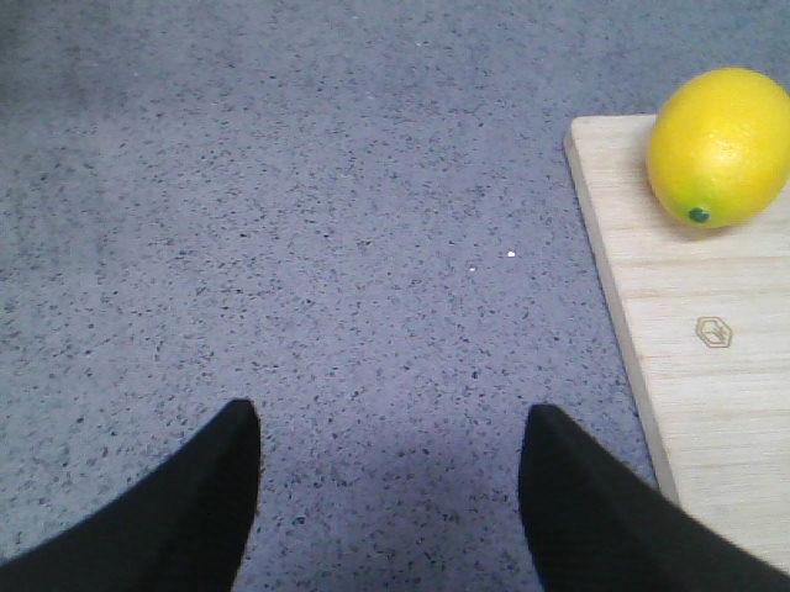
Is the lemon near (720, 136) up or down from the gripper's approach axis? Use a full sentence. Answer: In gripper coordinates, pointing straight at the lemon near (720, 136) requires the gripper to move up.
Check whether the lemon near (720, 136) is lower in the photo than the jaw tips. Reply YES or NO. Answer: NO.
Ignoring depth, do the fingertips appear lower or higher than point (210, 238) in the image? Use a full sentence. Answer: The fingertips are lower in the image.
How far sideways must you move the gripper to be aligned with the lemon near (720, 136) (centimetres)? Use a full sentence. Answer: The left-right offset of the lemon near (720, 136) with respect to the end effector is 14.7 cm right.
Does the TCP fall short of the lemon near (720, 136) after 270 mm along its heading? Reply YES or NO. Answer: NO
